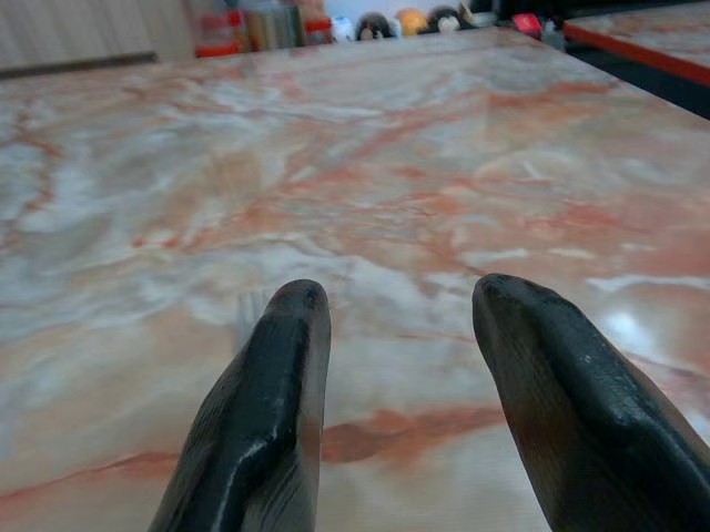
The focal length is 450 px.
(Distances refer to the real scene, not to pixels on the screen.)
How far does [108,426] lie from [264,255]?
0.403 feet

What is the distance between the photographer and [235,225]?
300 millimetres

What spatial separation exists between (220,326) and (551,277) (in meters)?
0.169

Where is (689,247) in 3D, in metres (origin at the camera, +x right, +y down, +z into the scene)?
(0.177, -0.008, 0.235)

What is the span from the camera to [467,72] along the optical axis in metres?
0.557

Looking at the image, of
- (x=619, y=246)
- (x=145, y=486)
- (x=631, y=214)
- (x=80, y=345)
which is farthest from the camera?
(x=631, y=214)

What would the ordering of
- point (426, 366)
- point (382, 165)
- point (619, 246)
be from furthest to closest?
point (382, 165), point (619, 246), point (426, 366)

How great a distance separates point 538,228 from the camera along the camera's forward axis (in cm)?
26.3

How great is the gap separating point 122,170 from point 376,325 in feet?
0.995

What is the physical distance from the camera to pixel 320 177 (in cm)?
34.7

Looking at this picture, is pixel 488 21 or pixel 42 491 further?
pixel 488 21

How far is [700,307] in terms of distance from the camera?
202 mm

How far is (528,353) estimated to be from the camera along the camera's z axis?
74 mm

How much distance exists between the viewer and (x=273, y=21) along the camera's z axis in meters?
1.043

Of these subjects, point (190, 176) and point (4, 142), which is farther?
point (4, 142)

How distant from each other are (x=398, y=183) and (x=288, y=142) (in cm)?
13.6

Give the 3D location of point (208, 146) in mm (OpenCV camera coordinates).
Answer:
(-140, -111, 422)

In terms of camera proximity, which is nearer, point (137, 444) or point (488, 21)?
point (137, 444)

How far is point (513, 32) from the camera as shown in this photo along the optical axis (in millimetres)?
762

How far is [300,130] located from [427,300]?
27.4cm

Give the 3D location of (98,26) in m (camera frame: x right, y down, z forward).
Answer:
(-0.488, -0.451, 0.840)

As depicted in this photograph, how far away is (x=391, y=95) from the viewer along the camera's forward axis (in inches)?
19.84

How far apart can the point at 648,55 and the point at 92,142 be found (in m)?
0.678
